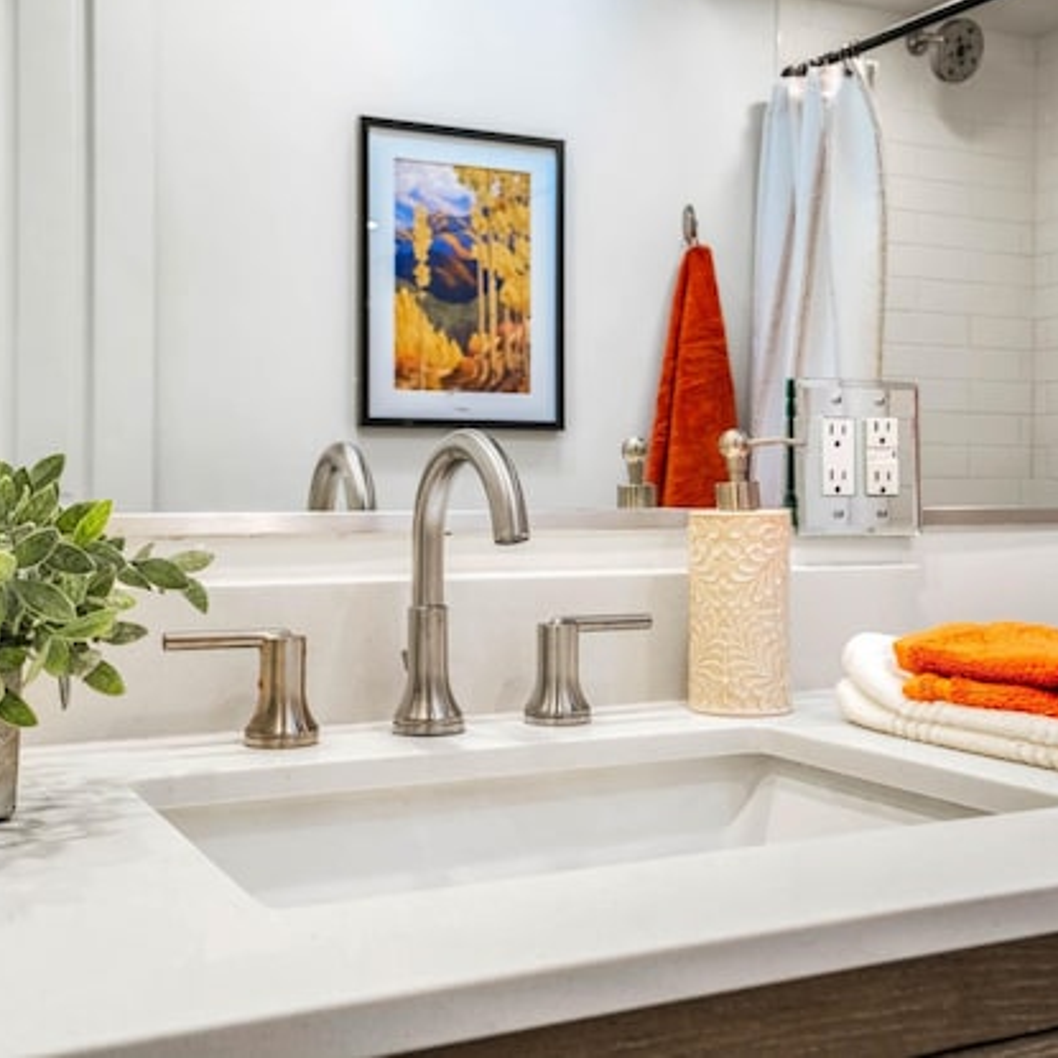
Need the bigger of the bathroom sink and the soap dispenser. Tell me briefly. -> Looks like the bathroom sink.
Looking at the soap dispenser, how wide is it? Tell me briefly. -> About 0.06 m across.
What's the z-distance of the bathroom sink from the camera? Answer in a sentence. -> It's about 1.23 m away.
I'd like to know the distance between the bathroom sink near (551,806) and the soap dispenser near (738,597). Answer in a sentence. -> They're about 0.19 m apart.
